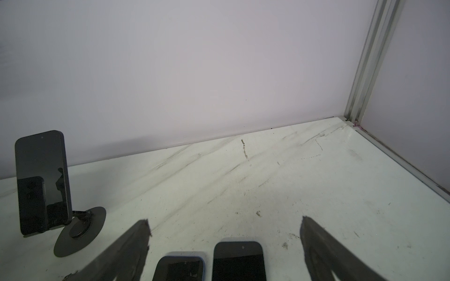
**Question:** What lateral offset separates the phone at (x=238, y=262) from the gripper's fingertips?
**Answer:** Right by 2.3 centimeters.

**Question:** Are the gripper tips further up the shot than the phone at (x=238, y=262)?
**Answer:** Yes.

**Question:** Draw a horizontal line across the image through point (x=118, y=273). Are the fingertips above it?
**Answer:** Yes.

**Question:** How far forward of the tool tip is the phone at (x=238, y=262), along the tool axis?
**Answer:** Approximately 5.7 centimeters.

